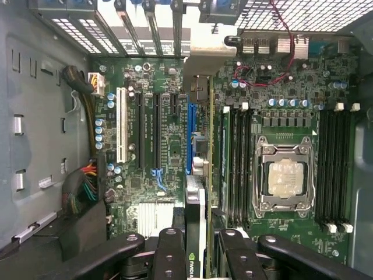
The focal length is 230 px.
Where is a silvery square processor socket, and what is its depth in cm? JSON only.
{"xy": [285, 178], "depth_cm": 27.8}
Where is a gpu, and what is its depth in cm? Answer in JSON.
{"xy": [195, 204], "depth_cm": 12.7}
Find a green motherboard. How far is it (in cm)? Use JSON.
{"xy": [131, 187], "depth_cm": 27.9}
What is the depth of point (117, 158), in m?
0.27
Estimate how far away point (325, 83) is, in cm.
28.0
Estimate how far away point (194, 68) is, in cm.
12.8
